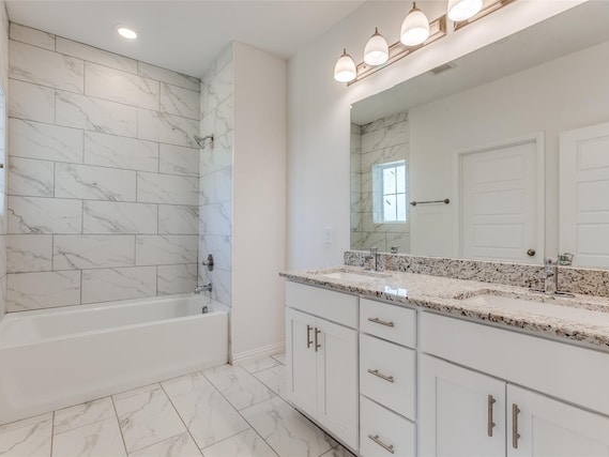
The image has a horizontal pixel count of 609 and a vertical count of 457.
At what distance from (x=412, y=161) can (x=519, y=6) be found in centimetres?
83

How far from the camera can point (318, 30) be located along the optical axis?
2474 mm

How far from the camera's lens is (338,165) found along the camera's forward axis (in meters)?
2.39

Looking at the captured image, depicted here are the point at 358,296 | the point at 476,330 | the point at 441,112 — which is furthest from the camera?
the point at 441,112

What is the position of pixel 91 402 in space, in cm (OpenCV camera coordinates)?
(-136, 111, 202)

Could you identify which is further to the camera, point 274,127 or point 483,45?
point 274,127

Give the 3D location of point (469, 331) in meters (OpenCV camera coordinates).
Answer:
(0.54, 0.34, 1.03)

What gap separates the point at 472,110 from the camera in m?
1.60

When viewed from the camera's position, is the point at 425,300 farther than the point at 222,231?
No

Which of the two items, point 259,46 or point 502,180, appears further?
point 259,46

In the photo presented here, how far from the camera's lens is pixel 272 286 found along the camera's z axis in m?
2.83

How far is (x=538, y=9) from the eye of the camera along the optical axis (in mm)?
1360

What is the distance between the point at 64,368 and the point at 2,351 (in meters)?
0.33

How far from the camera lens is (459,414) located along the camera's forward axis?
1054 millimetres

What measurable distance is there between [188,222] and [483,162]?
2657mm

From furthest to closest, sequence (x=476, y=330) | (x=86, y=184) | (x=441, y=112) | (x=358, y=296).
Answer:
(x=86, y=184), (x=441, y=112), (x=358, y=296), (x=476, y=330)

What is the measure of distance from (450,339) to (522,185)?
31.9 inches

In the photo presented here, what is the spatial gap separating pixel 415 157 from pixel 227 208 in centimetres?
158

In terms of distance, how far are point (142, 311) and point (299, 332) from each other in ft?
5.91

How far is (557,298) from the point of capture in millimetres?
1174

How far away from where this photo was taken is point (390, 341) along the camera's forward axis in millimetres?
1272

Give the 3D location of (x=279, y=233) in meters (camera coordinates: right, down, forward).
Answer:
(-0.23, 0.05, 2.89)

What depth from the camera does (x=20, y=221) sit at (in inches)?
95.8
